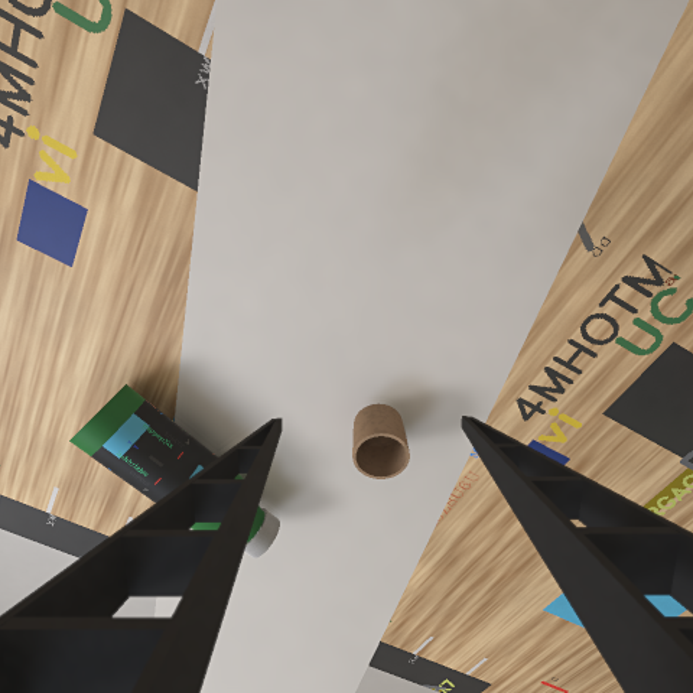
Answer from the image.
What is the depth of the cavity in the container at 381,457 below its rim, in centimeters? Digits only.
3
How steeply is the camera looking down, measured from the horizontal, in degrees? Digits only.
66
